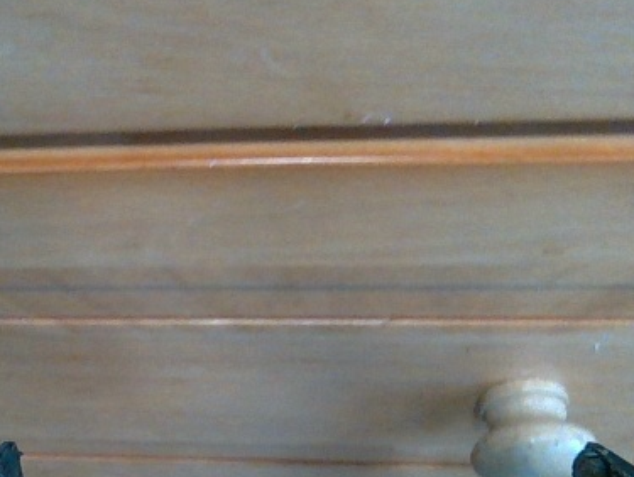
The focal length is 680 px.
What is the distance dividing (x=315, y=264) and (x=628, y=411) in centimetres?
8.8

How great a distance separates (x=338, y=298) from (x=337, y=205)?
0.077 feet

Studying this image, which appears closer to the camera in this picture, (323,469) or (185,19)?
(185,19)

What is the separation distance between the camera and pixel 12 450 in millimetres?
89

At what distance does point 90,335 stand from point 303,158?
0.206ft

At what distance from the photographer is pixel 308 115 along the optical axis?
0.093 metres

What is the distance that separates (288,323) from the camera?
0.411 feet

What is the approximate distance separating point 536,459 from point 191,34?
0.102m

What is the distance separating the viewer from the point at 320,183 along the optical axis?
99mm

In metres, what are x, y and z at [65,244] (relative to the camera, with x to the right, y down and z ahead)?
(-0.042, 0.001, 0.108)

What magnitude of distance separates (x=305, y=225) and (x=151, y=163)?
0.025 metres

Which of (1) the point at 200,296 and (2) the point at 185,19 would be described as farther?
(1) the point at 200,296

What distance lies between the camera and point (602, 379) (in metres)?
0.143

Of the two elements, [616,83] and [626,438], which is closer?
[616,83]

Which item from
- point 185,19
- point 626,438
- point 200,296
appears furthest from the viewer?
point 626,438

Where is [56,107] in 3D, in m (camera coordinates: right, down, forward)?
(-0.036, -0.018, 0.091)

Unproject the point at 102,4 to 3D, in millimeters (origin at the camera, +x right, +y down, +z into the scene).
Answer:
(-26, -28, 81)

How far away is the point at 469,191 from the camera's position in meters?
0.100

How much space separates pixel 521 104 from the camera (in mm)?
93

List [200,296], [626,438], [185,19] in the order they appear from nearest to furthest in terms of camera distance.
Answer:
1. [185,19]
2. [200,296]
3. [626,438]

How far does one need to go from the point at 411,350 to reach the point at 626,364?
1.67 inches

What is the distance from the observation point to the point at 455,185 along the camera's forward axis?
9.9 cm

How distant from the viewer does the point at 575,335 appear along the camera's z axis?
12.9 centimetres
